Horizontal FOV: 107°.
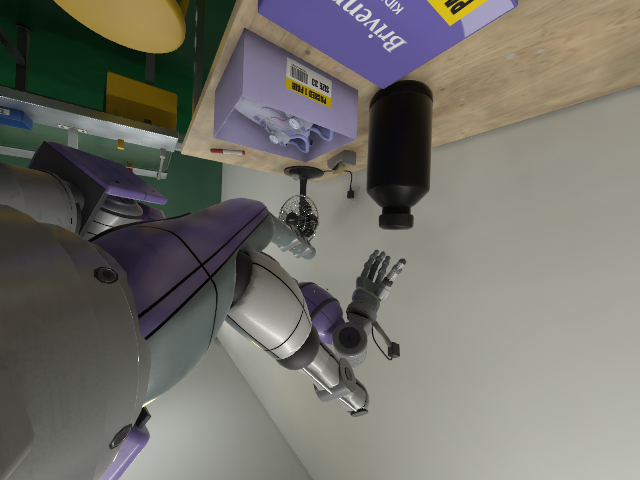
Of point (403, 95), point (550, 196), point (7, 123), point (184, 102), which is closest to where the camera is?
point (403, 95)

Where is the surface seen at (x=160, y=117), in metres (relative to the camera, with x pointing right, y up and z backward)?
(-0.871, 0.669, -1.302)

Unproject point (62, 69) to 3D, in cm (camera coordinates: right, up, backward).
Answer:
(-197.8, 130.9, -183.1)

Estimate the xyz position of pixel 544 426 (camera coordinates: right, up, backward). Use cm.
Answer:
(59.1, -49.1, -62.7)

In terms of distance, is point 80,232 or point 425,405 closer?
point 80,232

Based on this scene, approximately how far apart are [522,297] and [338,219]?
85.7 cm

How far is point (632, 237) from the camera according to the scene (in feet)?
1.714

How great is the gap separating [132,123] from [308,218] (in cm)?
92.9

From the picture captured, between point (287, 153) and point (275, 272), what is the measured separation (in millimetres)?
680

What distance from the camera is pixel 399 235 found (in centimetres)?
100.7

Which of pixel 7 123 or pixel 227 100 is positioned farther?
pixel 7 123

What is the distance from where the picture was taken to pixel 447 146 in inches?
33.67

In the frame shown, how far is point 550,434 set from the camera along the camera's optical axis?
2.026 ft

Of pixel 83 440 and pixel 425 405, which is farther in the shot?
pixel 425 405

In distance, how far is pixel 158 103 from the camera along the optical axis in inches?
51.02

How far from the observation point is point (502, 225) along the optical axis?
2.346 ft

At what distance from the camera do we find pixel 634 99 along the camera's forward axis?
20.71 inches

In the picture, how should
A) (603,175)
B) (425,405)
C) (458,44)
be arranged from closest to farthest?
(458,44), (603,175), (425,405)

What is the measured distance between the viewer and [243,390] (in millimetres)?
2278

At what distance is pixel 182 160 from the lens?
3227 mm

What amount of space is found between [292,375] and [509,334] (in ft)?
4.670

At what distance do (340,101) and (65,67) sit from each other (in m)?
2.550

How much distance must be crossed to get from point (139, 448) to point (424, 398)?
0.926 meters
